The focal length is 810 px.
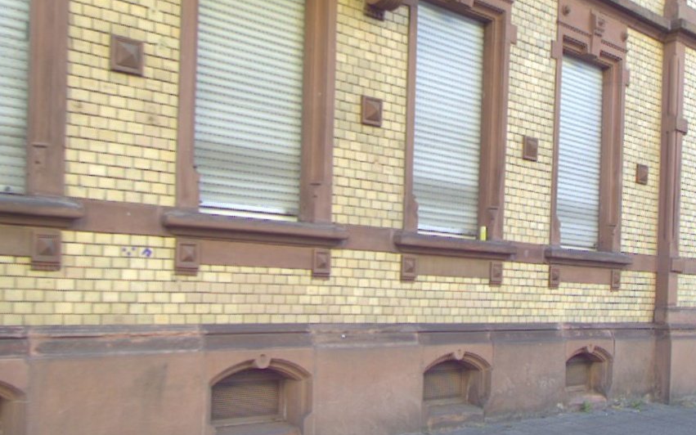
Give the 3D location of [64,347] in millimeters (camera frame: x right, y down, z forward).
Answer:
(-1811, 807, 5177)

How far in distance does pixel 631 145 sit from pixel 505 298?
9.67 ft

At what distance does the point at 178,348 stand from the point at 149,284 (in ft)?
1.57

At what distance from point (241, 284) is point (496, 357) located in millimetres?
2963

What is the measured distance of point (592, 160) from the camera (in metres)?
9.61

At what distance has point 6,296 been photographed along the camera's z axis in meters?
5.07

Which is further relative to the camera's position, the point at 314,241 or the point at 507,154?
the point at 507,154

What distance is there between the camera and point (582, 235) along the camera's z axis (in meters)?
9.42

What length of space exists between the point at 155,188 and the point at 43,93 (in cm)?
92

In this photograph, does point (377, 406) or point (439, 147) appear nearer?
point (377, 406)

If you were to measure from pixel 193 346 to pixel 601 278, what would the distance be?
5.38 m

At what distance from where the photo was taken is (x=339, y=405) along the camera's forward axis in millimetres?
6541

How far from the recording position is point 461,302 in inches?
305

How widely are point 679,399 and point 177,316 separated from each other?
268 inches

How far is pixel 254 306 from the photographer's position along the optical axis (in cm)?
624

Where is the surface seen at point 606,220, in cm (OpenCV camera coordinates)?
(307, 4, 961)

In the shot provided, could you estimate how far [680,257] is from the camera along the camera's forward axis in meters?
10.1

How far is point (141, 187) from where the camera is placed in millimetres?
5664

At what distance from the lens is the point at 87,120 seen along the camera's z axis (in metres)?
5.43

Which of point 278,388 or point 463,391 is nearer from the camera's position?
point 278,388

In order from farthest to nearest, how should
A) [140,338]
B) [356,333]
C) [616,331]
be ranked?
[616,331] > [356,333] > [140,338]

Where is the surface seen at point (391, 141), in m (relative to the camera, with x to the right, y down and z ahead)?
(0.39, -0.63, 7.22)

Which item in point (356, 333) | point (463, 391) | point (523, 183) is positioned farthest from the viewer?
point (523, 183)
